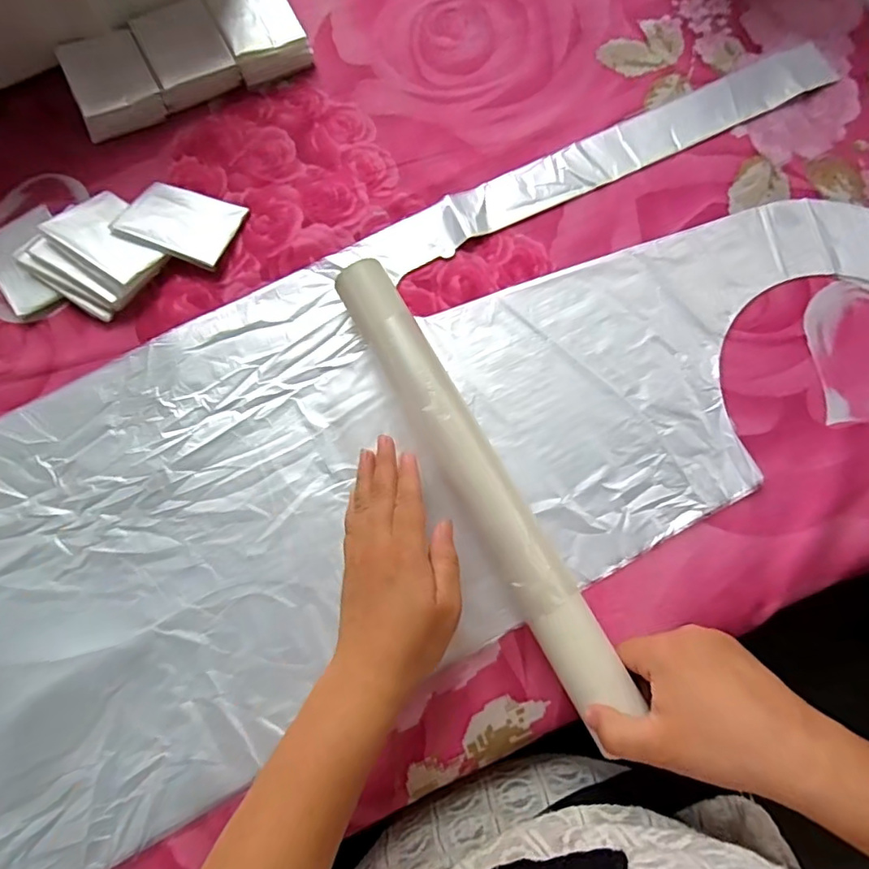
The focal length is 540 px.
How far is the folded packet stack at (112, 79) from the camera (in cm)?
44.9
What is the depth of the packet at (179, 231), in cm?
42.6
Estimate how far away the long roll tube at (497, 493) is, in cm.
36.9
